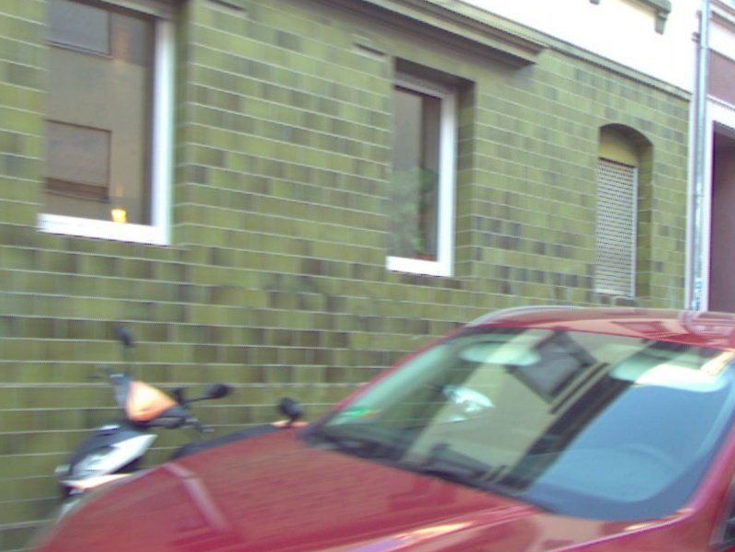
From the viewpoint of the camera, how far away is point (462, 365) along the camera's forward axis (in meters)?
3.47

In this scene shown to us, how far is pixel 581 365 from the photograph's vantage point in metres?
3.16

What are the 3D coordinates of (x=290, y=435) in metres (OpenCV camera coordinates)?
(-0.28, 0.57, 3.32)

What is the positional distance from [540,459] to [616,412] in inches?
21.6

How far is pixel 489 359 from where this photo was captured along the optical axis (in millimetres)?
3385

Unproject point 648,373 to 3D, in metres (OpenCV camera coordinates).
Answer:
(0.96, 0.33, 3.15)

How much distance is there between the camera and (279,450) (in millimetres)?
3082

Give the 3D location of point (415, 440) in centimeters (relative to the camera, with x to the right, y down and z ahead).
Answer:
(16, 54, 305)

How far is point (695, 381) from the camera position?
302cm

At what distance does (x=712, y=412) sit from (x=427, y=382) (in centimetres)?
125

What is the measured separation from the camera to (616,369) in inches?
129

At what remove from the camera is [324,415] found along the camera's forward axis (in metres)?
3.51

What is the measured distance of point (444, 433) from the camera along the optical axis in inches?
120

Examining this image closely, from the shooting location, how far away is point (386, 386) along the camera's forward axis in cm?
359
